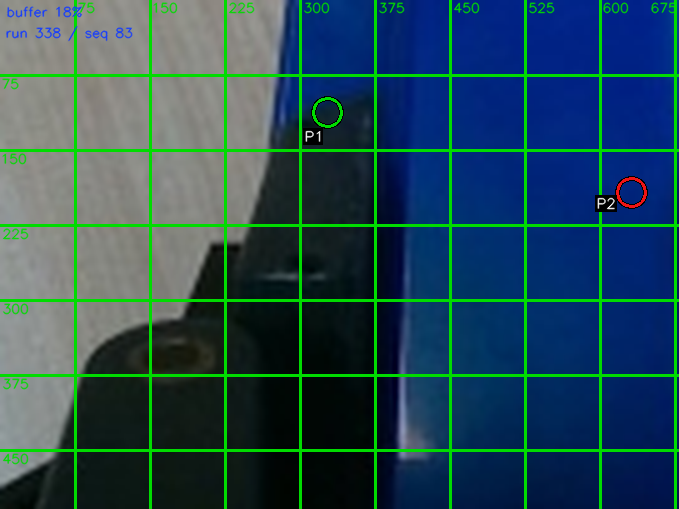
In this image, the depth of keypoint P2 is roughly eighty-five millimetres.
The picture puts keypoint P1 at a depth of ninety-nine millimetres.
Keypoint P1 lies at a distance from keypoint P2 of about twenty-nine millimetres.
